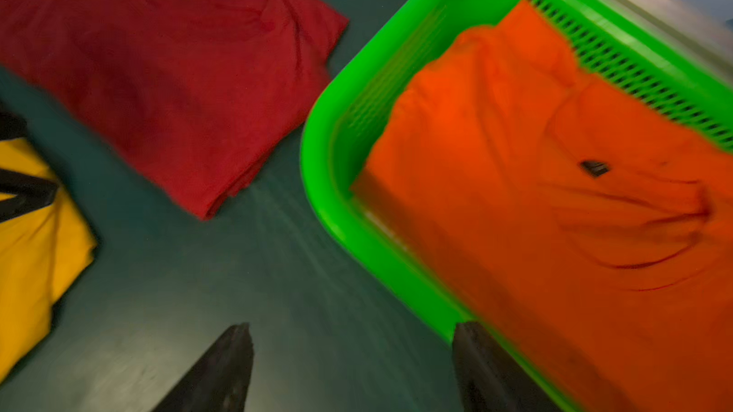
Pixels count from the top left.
tool tip to the bright green perforated plastic basket near column 321, row 178 along axis - 0.111 m.
the orange cotton tee near column 571, row 221 separation from fingertips - 0.253 m.
up-down alignment to the bright green perforated plastic basket near column 321, row 178, tool frame - 0.003 m up.
